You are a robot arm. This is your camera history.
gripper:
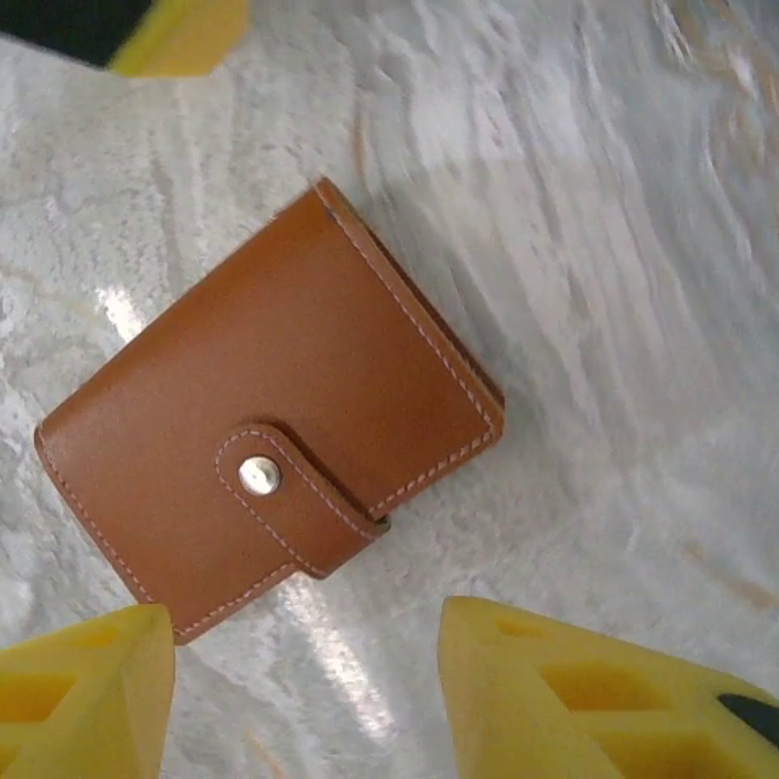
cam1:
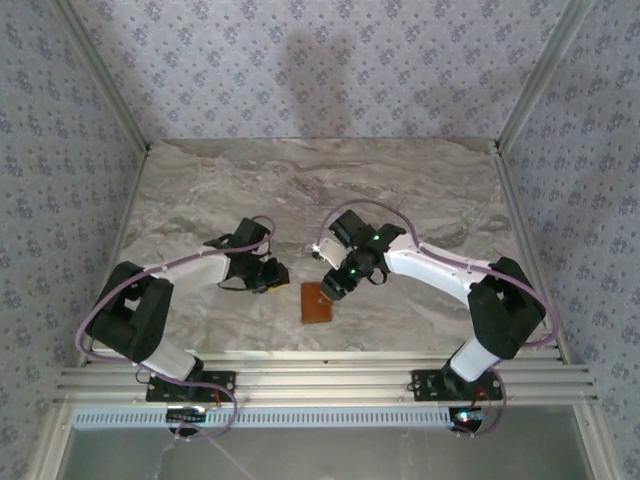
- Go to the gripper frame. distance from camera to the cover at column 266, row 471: 14.7cm
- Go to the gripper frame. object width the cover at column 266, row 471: 10.4cm
